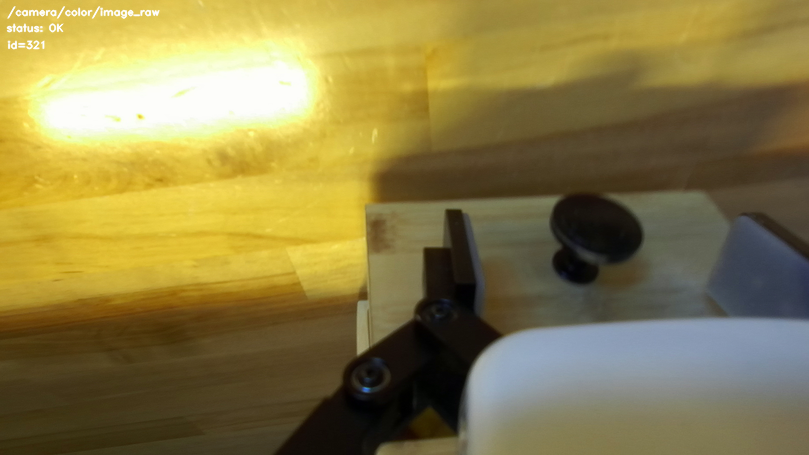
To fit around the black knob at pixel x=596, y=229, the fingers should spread 3 centimeters.
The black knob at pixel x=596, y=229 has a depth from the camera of 15 centimeters.
